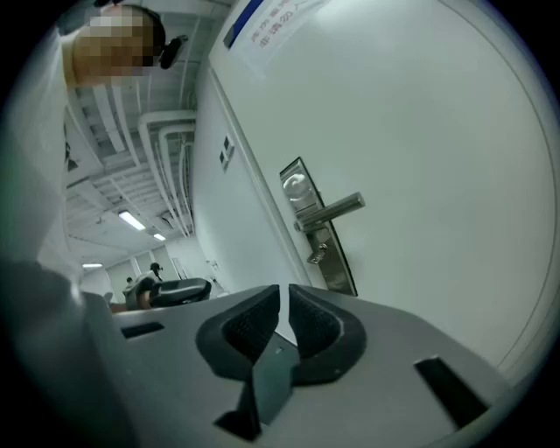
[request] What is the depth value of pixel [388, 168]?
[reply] approx. 17.6 cm
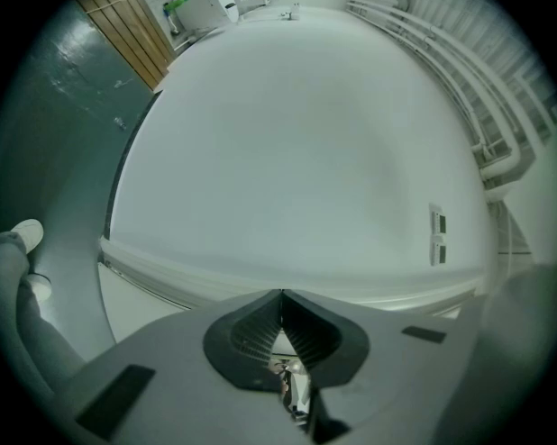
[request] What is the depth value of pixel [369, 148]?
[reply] approx. 34.9 cm
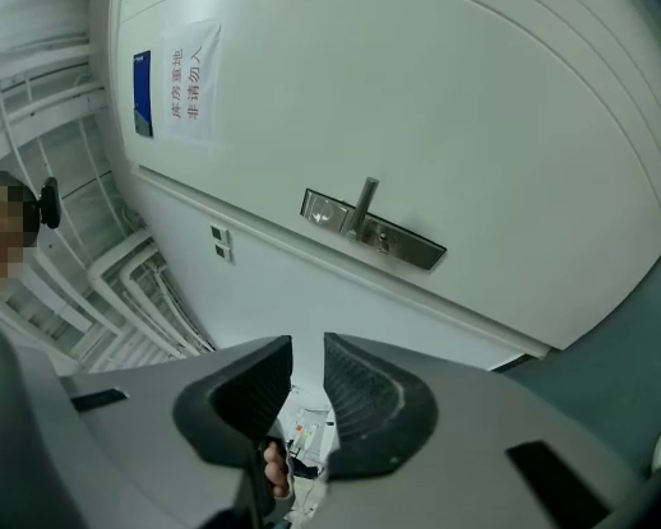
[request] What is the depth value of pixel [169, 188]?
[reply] approx. 67.5 cm
